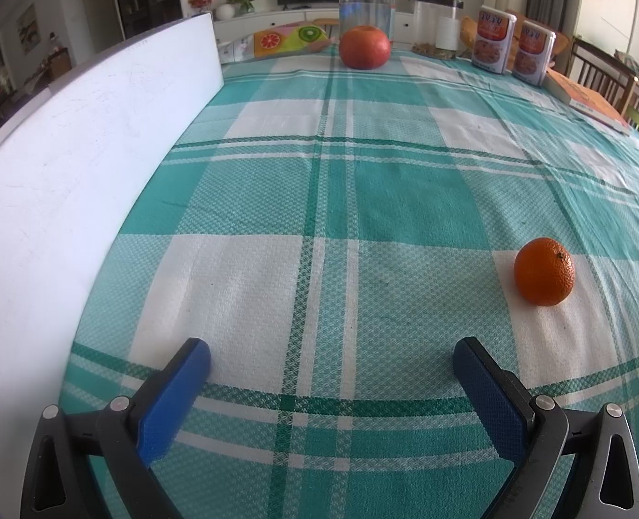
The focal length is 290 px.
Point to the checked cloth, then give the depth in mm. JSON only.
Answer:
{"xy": [381, 192], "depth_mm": 163}

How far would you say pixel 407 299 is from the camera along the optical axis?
0.400 feet

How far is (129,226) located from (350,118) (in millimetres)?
187

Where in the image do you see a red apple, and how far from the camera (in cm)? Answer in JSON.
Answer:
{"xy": [364, 47], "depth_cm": 27.7}

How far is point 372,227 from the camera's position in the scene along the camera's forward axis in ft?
0.48

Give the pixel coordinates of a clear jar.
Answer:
(366, 8)

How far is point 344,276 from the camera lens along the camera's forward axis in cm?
13.1

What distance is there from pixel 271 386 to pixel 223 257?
6.9 centimetres

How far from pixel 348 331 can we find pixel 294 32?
43.9cm

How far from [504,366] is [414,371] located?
0.04 meters

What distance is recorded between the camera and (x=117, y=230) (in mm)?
155

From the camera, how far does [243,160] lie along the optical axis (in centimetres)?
18.9

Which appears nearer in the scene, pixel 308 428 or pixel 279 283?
pixel 308 428

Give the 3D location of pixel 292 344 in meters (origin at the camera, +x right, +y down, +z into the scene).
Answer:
(-0.011, 0.034, 0.113)

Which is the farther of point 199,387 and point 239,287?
point 239,287

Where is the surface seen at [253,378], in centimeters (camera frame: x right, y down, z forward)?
(-2.6, 4.7, 10.5)

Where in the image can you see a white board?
(53, 183)

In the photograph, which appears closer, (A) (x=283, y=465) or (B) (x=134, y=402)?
(B) (x=134, y=402)

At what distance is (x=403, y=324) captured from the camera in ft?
0.38

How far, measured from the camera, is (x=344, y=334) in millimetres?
115

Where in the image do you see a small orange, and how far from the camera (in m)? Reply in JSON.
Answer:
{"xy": [543, 271], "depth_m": 0.102}

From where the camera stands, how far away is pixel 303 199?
0.530 feet
